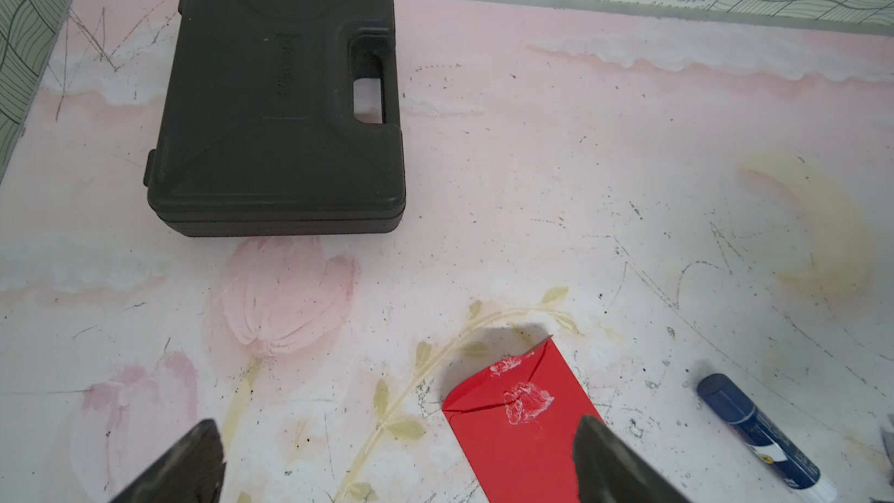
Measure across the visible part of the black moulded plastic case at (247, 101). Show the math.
Physical size ≈ 18.4 cm
Edge pixels: (165, 101), (398, 101)
Apparent size = 398 − 165 = 233 px
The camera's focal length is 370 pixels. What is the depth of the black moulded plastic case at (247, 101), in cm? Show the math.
Distance from the camera = focal length × physical size / apparent size = 370 × 18.4 / 233 = 29.2 cm
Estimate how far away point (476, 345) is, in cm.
30.5
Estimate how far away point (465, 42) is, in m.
0.418
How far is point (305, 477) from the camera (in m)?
0.262
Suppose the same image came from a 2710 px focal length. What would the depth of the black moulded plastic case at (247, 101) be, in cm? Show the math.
Distance from the camera = focal length × physical size / apparent size = 2710 × 18.4 / 233 = 214.0 cm
